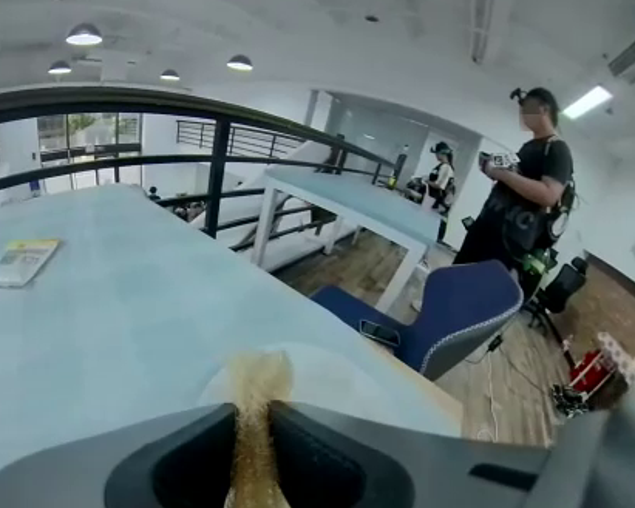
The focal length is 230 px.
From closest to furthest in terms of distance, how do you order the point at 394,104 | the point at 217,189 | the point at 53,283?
the point at 53,283
the point at 217,189
the point at 394,104

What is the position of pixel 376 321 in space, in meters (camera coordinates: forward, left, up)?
(0.852, -0.222, -0.243)

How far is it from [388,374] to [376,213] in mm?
796

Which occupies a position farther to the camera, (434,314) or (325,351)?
(434,314)

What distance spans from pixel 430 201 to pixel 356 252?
44.18 inches

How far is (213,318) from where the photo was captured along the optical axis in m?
0.195

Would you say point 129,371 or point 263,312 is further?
point 263,312

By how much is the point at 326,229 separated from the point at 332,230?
0.330 meters

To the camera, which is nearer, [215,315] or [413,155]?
[215,315]

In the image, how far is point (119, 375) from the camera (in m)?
0.109

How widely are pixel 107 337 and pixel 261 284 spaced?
176 mm

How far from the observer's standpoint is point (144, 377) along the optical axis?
4.65 inches

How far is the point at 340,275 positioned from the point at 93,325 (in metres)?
1.952

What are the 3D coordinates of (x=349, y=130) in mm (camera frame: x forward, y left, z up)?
(5425, -844, 2879)

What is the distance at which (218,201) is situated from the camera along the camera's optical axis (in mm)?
1035

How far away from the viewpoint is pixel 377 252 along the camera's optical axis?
2875 mm

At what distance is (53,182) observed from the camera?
3.369m

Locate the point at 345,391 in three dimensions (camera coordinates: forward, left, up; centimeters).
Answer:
(17.2, -2.7, -10.9)

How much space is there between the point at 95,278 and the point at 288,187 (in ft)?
3.108

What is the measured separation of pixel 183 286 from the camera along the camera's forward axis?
217 millimetres

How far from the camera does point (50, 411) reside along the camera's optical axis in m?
0.061

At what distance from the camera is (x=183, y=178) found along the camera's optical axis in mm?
5277

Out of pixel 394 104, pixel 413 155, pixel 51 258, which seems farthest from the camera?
pixel 413 155
